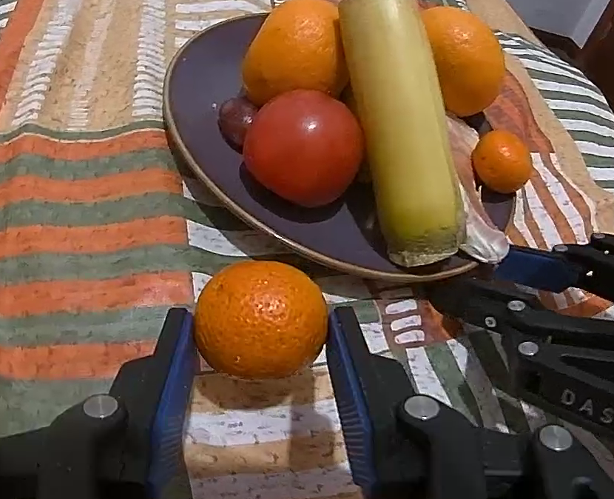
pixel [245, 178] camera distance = 0.19 m.
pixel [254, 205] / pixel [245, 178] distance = 0.02 m.
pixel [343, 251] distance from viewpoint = 0.18 m.
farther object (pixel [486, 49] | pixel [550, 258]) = Pixel [486, 49].
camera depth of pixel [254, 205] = 0.17 m.
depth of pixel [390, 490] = 0.07 m.
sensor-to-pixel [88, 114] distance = 0.20 m.
